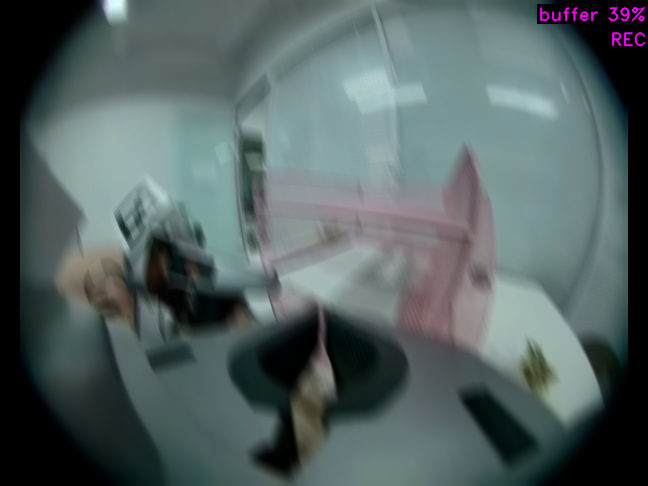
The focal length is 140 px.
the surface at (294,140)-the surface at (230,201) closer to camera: the surface at (294,140)
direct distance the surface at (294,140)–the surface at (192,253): 112.5 cm
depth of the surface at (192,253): 9.7 cm
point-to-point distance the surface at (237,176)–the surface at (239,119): 85.4 cm
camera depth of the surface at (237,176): 167.2 cm
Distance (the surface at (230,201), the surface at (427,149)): 208.1 cm
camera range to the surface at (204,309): 10.6 cm
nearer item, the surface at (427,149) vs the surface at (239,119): the surface at (427,149)
